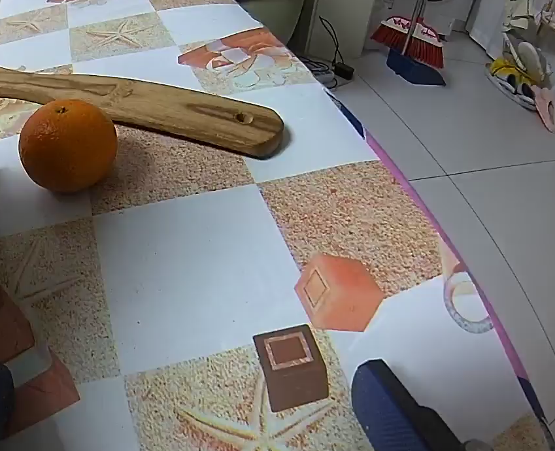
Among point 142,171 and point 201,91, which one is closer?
point 142,171

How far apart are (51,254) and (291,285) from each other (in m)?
0.084

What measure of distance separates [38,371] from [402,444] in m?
0.103

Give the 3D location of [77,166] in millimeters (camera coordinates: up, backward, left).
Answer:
(22, -128, 70)

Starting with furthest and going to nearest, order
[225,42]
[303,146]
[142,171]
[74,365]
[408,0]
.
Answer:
[408,0], [225,42], [303,146], [142,171], [74,365]

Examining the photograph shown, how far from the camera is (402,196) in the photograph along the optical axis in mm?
171

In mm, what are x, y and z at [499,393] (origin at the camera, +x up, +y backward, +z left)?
(-56, -119, -83)

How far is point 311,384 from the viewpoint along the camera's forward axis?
0.371 feet

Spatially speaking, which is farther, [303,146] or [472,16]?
[472,16]

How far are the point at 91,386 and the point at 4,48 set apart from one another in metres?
0.247

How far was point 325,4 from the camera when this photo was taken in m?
1.266

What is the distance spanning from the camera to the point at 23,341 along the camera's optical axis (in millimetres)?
102

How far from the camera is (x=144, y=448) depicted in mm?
92

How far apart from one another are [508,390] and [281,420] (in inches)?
3.37

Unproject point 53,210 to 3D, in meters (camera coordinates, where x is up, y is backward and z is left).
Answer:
(0.007, -0.136, 0.084)

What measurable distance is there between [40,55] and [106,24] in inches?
2.23

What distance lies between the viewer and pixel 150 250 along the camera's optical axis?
0.437ft

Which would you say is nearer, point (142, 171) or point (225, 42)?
point (142, 171)

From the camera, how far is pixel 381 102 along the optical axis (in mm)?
1338

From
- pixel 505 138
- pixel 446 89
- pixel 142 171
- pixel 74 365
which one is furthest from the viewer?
pixel 446 89

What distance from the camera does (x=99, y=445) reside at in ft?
0.293

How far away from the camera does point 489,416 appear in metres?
0.113

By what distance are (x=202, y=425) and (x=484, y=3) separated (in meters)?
2.669
